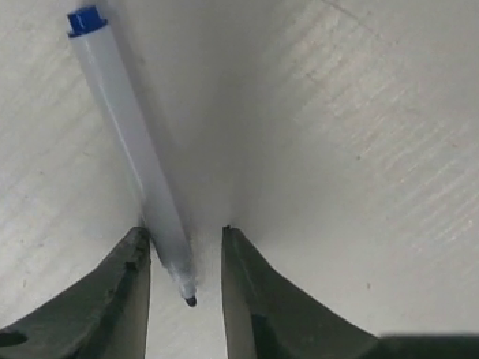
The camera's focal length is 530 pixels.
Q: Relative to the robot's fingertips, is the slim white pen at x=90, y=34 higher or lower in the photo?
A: higher
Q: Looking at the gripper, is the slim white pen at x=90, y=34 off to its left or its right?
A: left
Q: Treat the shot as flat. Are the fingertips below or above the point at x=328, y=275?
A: above
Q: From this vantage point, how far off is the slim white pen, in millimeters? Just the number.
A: 122
